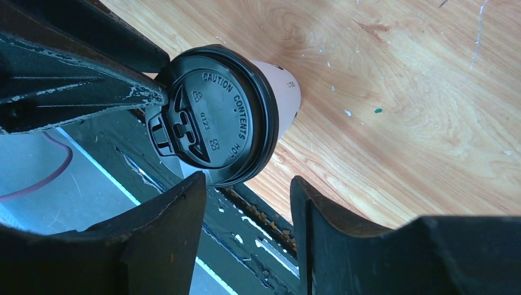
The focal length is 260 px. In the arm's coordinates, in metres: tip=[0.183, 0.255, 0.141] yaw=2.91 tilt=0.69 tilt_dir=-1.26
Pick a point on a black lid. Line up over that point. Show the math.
Black lid: pixel (219, 114)
Spot straight below the gripper: (252, 173)
Gap right in the picture: about -0.019 m
Gap up in the picture: about 0.034 m
Picture right, in the arm's axes = (cos(yaw), sin(yaw)) = (cos(2.91), sin(2.91)) = (-0.973, 0.230)
Picture up, in the arm's axes = (-sin(yaw), cos(yaw)) = (-0.230, -0.973)
Move = gap right * picture right + gap up * picture up = -0.019 * (-0.973, 0.230) + 0.034 * (-0.230, -0.973) = (0.011, -0.037) m
Target = tip + move = (0.183, 0.255) + (0.011, -0.037) = (0.194, 0.218) m
Length of the move = sqrt(0.011^2 + (-0.037)^2) = 0.039 m
Lined up already (within 0.02 m)? 0.039 >= 0.02, so no
